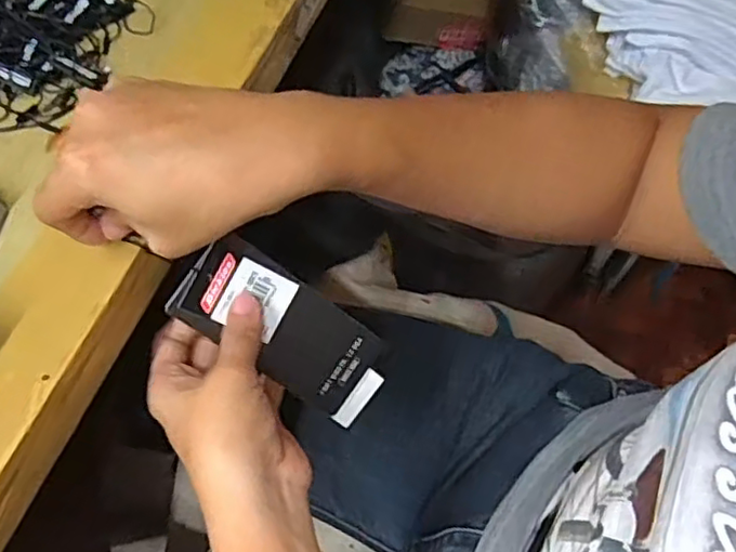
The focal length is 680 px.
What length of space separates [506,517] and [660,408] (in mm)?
111

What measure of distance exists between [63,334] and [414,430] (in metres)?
0.243

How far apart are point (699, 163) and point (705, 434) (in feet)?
0.383

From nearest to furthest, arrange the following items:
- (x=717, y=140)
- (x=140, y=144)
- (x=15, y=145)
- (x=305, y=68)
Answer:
(x=140, y=144) < (x=717, y=140) < (x=15, y=145) < (x=305, y=68)

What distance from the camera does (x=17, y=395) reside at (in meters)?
0.279

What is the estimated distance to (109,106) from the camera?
24.7 cm

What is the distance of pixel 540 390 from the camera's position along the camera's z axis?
45.9 centimetres

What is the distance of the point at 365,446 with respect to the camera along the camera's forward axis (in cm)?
45.4

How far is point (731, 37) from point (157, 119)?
64.9 centimetres

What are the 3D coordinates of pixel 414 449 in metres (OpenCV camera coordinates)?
(0.030, 0.115, 0.448)

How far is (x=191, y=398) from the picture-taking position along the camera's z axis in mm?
297

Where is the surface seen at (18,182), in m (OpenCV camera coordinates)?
(-0.173, -0.046, 0.336)

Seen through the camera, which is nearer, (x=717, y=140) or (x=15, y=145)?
(x=717, y=140)

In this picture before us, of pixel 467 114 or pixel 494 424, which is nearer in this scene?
pixel 467 114

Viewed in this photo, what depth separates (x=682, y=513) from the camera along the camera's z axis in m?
0.229

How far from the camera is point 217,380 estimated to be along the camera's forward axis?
295 mm

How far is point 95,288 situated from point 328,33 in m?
0.711

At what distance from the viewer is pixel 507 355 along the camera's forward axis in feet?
1.597

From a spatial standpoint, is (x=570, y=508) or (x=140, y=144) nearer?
(x=140, y=144)

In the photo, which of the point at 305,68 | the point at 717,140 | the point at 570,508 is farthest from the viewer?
the point at 305,68

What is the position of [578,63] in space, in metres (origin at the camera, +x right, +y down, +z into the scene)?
(0.231, -0.234, 0.745)

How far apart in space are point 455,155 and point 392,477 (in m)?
0.252

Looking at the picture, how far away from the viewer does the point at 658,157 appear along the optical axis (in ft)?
1.030
